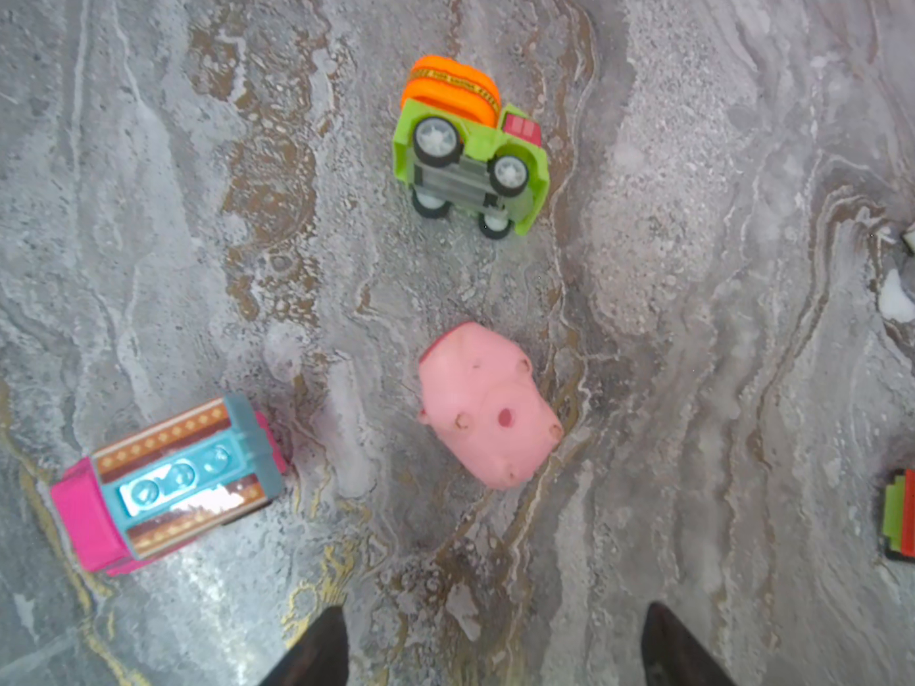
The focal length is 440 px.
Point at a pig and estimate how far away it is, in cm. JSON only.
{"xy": [489, 403], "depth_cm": 11.6}
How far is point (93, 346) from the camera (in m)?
0.126
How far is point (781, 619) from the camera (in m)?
0.155
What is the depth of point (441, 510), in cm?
13.8
